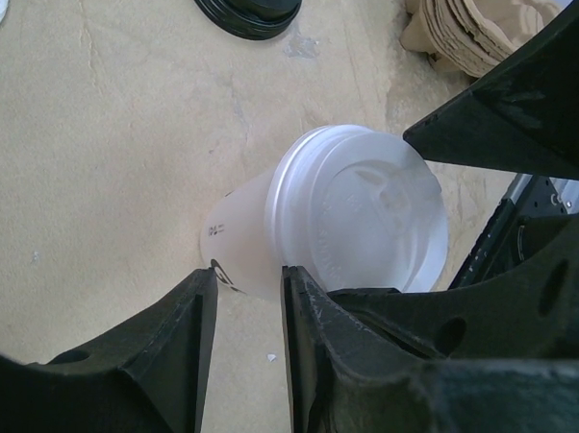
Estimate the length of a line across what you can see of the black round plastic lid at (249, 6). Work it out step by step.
True size ≈ 7.0 cm
Endpoints: (199, 6), (299, 6)
Apparent size = 299 - 199 = 100 px
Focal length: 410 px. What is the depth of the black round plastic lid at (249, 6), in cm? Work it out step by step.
Distance = focal length * true size / apparent size = 410 * 7.0 / 100 = 28.7 cm
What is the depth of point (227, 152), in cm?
27.3
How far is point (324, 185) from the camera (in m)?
0.154
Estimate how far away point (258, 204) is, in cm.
16.6
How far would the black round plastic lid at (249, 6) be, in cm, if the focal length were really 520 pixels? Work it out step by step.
Distance = focal length * true size / apparent size = 520 * 7.0 / 100 = 36.4 cm
